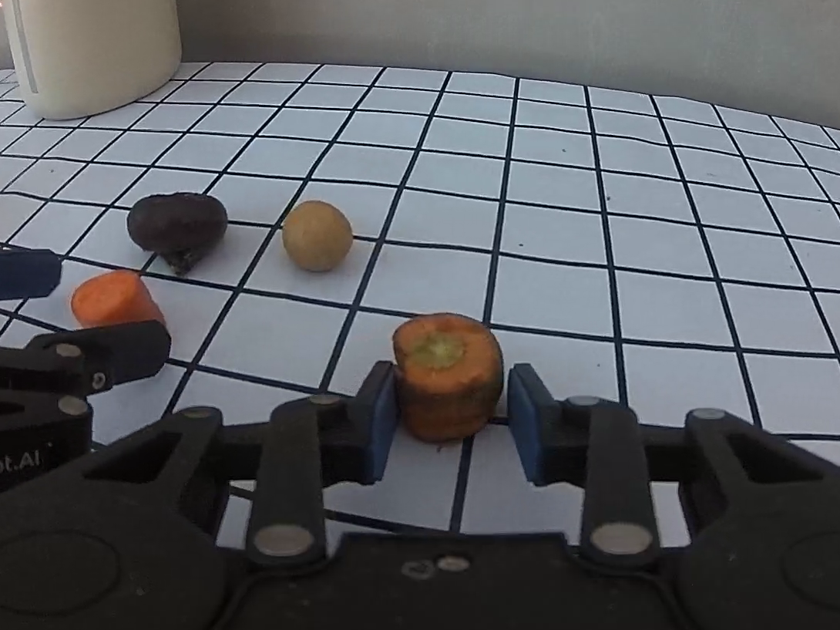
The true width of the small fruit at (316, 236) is 27 millimeters.
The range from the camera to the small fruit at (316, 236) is 206 millimeters.
